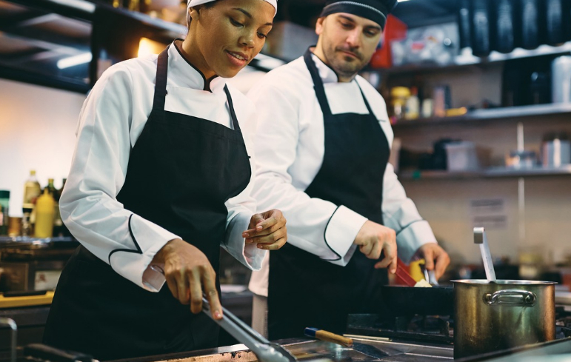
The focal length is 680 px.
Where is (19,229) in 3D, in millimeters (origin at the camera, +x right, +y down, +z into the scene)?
(-1241, 227, 3260)

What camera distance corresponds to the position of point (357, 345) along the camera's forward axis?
1495mm

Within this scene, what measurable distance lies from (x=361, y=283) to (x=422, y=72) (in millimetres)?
3151

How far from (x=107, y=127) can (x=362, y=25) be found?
1041 millimetres

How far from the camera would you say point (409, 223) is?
2.28 meters

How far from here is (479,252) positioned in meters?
4.56

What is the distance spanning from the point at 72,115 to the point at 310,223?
2317 mm

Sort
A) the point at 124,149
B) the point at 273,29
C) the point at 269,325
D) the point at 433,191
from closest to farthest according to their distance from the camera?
the point at 124,149, the point at 269,325, the point at 273,29, the point at 433,191

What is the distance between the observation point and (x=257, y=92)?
213cm

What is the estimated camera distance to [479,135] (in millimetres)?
4630

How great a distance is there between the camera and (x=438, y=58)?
448 cm

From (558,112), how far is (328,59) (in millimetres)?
2419

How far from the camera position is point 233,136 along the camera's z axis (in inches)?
65.7

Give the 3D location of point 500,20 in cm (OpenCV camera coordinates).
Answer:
(131, -98, 411)

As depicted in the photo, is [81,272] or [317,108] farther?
[317,108]

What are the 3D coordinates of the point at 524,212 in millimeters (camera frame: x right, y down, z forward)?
(1565, 209, 4428)

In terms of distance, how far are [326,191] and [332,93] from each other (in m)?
0.35

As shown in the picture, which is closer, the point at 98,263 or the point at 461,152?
the point at 98,263

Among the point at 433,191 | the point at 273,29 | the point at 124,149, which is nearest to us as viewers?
the point at 124,149

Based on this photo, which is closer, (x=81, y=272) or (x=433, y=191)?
(x=81, y=272)

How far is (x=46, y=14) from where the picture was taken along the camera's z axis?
3.58m

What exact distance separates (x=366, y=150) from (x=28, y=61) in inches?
85.2

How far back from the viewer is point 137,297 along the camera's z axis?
1.48 metres
